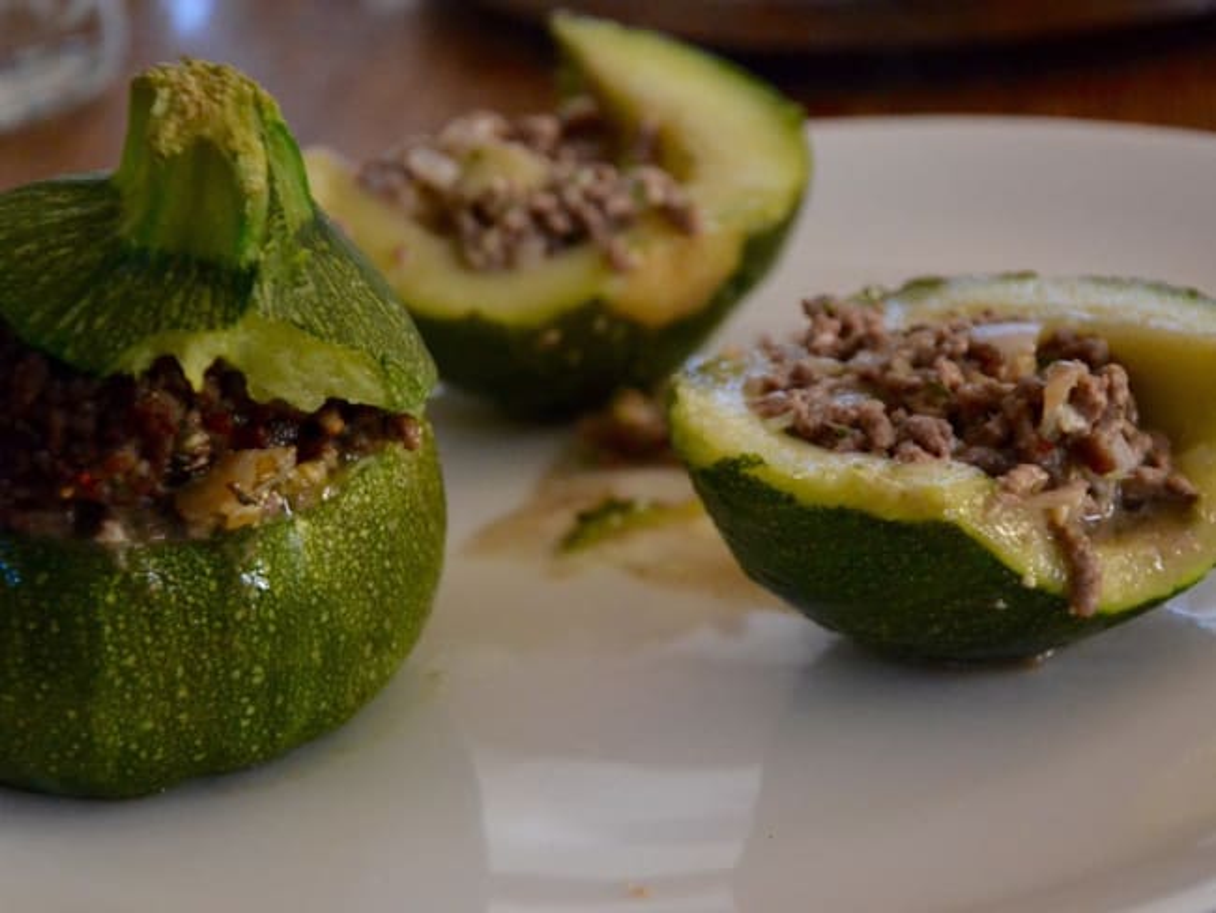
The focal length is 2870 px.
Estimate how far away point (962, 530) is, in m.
0.367
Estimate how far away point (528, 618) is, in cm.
41.6
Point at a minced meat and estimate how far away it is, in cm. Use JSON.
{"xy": [981, 414], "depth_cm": 38.5}
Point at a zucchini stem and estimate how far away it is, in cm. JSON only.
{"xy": [208, 165], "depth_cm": 35.4}
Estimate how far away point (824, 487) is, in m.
0.374
